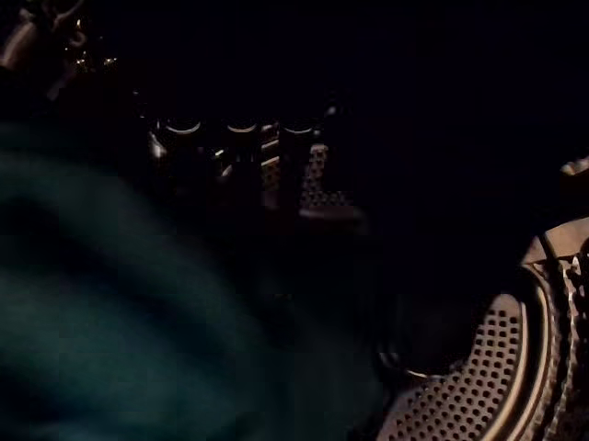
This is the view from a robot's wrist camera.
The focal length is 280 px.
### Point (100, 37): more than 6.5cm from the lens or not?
yes

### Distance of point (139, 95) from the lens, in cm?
9cm

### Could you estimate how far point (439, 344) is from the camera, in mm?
140mm

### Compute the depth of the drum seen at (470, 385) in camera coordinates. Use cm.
39cm

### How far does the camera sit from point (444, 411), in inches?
15in

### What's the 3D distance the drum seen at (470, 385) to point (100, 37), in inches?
20in

